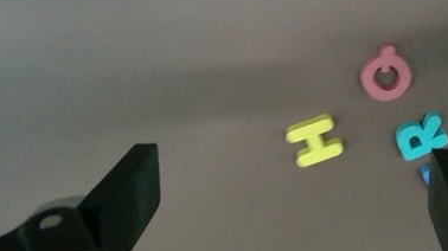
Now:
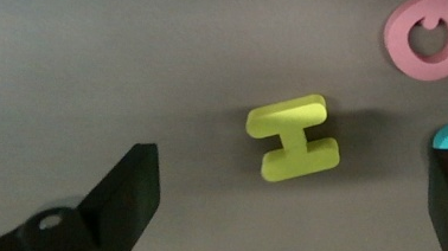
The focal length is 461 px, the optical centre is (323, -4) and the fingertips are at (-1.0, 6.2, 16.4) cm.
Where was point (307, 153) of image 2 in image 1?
[323, 148]
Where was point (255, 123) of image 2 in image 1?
[291, 134]
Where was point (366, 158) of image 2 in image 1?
[357, 148]
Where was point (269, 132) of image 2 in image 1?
[300, 138]
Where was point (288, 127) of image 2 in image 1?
[311, 134]
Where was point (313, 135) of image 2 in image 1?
[326, 137]
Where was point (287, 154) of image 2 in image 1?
[311, 150]
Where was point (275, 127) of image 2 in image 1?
[303, 135]
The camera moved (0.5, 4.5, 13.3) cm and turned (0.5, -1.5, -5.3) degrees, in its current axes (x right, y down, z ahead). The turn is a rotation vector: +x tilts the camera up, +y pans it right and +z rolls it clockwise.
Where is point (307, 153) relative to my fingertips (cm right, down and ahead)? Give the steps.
Match in image 1: (323, 148)
Lens distortion: small
Without the rotation = (323, 148) rotated by (-0.5, 1.5, 5.3) degrees = (321, 152)
Shift in x = 321 - 307 = 14 px
Pixels from centre = 321 - 323 = -2 px
Depth = (focal length * move right - pixels from centre * move ahead) / shift = (461 * 0.5 - (-2) * 13.3) / 14 = (230.5 - (-26.6)) / 14 = 257.1 / 14 = 18.4 cm
Right of the camera = (x - centre x) * depth / focal length = (307 - 323) * 18.4 / 461 = -0.6 cm
Down from the camera = (y - centre y) * depth / focal length = (153 - (-4)) * 18.4 / 461 = 6.3 cm
From the fingertips = (right, down, depth) - fingertips = (-0.6, 6.3, 18.4) - (-1.0, 6.2, 16.4) = (0.4, 0.1, 2.0) cm
If I closed now, would that point be between the fingertips? no
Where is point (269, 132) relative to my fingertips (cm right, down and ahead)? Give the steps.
Match in image 1: (300, 138)
Lens distortion: small
Without the rotation = (300, 138) rotated by (-0.5, 1.5, 5.3) degrees = (299, 140)
Shift in x = 299 - 269 = 30 px
Pixels from centre = 299 - 323 = -24 px
Depth = (focal length * move right - pixels from centre * move ahead) / shift = (461 * 0.5 - (-24) * 13.3) / 30 = (230.5 - (-319.2)) / 30 = 549.7 / 30 = 18.3 cm
Right of the camera = (x - centre x) * depth / focal length = (269 - 323) * 18.3 / 461 = -2.1 cm
Down from the camera = (y - centre y) * depth / focal length = (132 - (-4)) * 18.3 / 461 = 5.4 cm
From the fingertips = (right, down, depth) - fingertips = (-2.1, 5.4, 18.3) - (-1.0, 6.2, 16.4) = (-1.1, -0.8, 1.9) cm
If I closed now, would that point be between the fingertips? no
